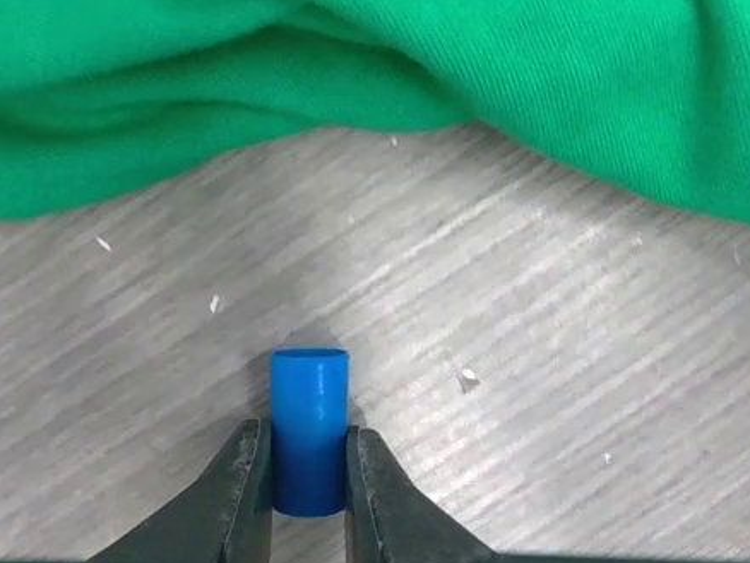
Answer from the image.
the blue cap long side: 32 mm
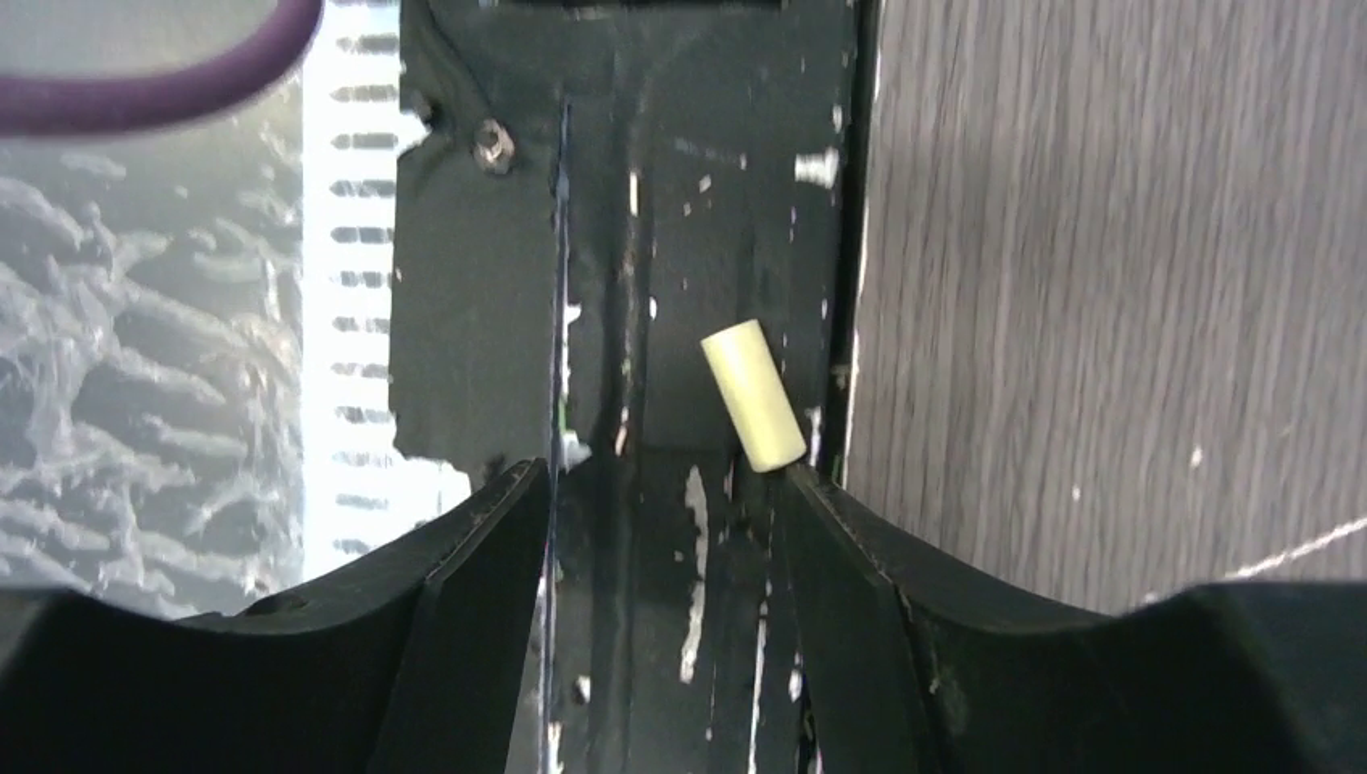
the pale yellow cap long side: 32 mm
